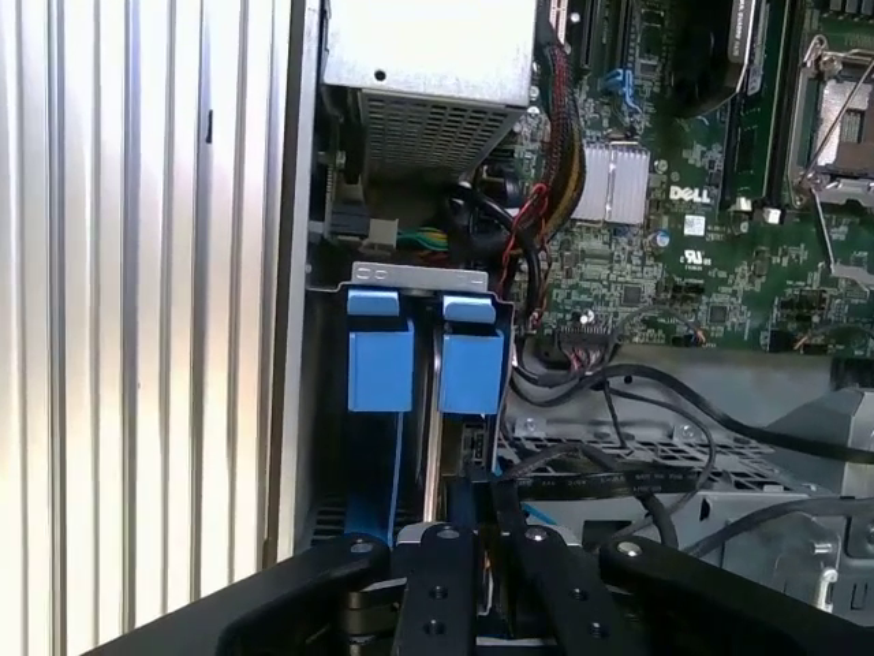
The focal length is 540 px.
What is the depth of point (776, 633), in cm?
7.7
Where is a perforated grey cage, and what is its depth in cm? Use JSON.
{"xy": [439, 78], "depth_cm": 15.9}
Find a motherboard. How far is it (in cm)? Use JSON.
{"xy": [720, 245], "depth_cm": 33.0}
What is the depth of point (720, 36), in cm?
25.4
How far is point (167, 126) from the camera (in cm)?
30.5
